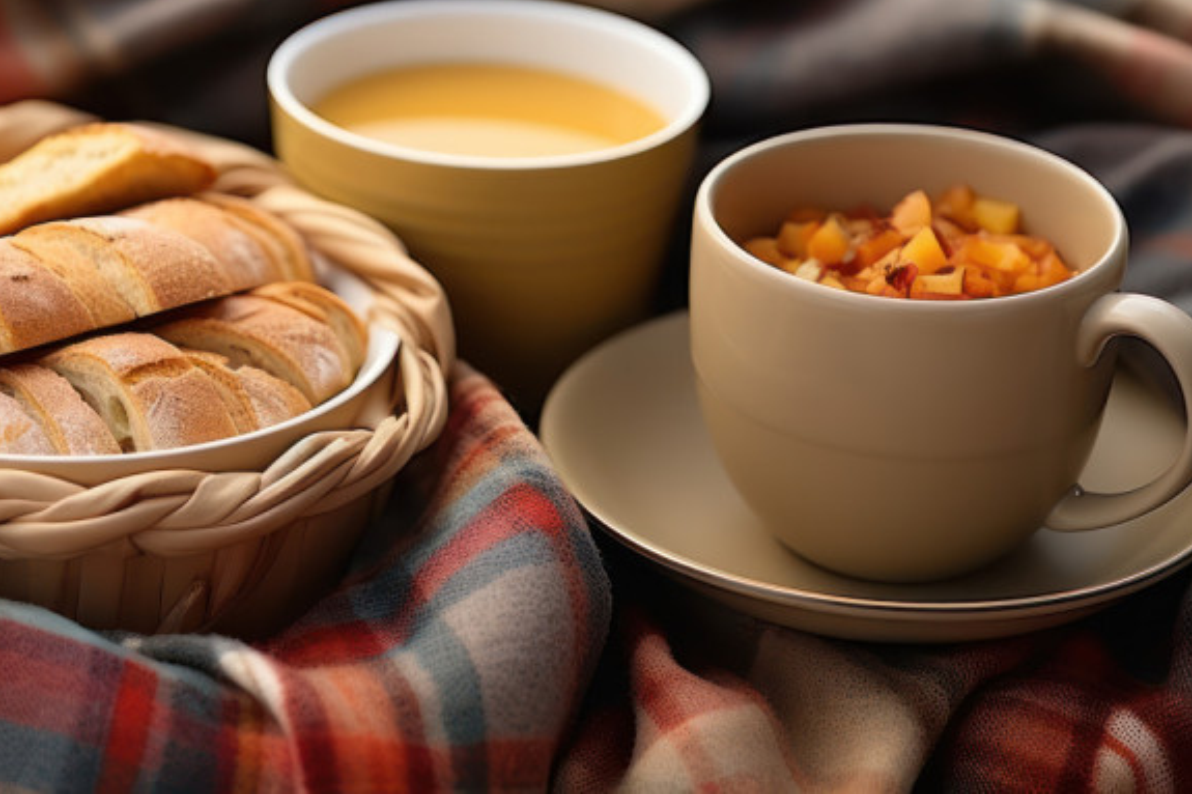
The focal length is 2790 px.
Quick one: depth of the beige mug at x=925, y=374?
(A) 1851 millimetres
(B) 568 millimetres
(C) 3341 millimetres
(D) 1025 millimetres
B
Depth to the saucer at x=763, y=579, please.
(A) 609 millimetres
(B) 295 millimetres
A
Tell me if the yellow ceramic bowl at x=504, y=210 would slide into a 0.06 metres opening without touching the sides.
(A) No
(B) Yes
A
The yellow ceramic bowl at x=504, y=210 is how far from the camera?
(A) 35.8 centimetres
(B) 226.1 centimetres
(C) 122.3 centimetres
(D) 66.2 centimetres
D
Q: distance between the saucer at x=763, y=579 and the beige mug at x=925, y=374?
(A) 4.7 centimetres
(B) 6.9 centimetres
B
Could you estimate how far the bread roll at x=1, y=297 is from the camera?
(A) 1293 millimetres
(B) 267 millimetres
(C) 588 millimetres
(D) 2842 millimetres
C
